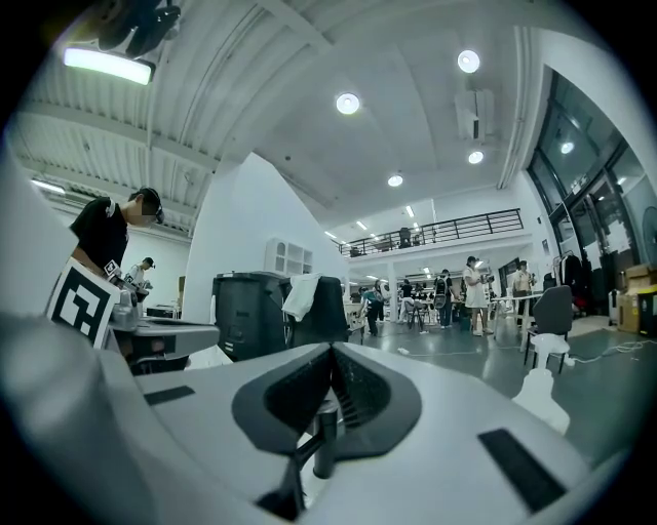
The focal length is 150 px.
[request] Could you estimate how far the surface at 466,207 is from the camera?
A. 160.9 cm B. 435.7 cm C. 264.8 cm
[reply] B
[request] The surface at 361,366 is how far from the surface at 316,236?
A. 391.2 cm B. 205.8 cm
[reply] A
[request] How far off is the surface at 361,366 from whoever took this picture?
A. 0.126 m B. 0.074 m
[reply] B
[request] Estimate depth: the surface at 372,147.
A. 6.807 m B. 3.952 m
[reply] B
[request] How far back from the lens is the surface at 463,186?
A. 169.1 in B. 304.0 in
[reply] A
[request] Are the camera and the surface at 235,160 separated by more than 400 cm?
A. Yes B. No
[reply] B
